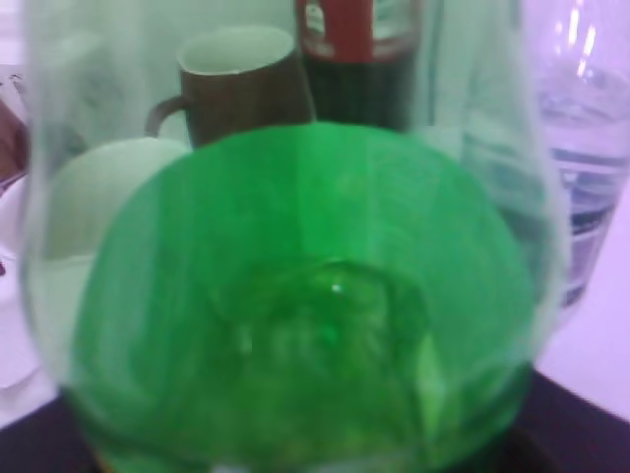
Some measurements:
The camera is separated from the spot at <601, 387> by 17.1 cm.
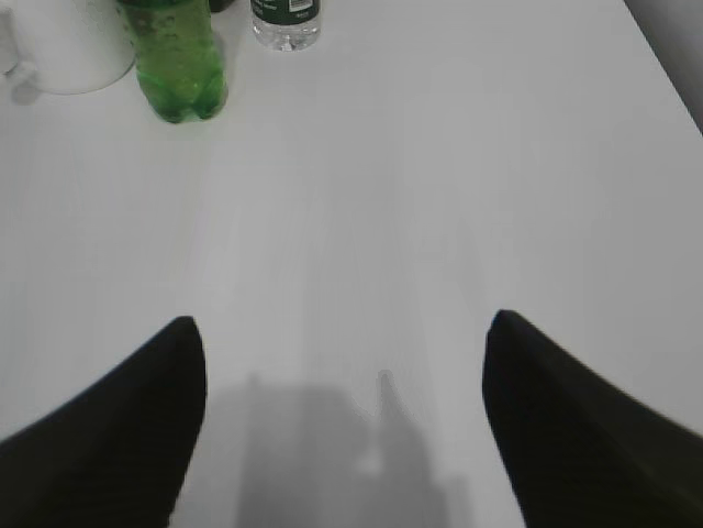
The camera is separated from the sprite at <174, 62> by 34.9 cm.
